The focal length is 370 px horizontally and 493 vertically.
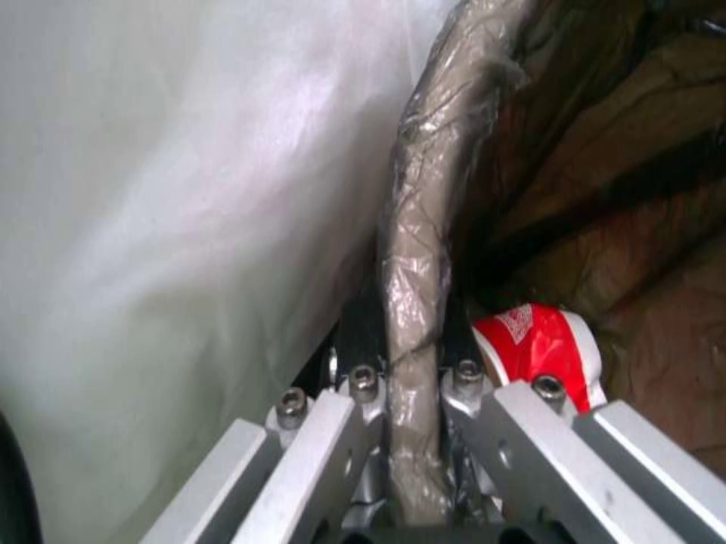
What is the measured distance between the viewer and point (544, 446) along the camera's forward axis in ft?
0.23

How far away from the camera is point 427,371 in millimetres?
99

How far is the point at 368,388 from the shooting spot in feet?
0.32

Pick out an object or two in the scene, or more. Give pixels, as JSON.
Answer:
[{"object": "red-and-white paper cup", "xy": [541, 343]}]

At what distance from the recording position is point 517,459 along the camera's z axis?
78mm

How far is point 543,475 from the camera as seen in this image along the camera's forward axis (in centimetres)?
7.1

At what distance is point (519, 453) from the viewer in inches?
3.05

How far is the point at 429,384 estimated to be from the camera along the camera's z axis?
9.8 centimetres
